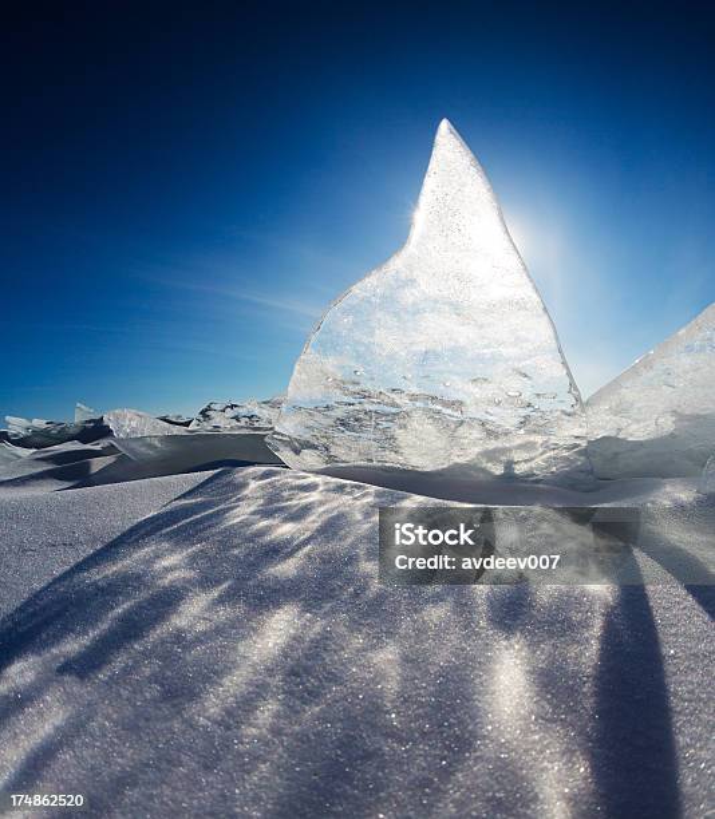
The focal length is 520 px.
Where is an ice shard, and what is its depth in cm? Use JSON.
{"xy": [439, 353], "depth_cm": 115.8}
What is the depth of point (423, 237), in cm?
119.7
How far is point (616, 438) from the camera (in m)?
1.21
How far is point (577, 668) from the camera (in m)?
0.56
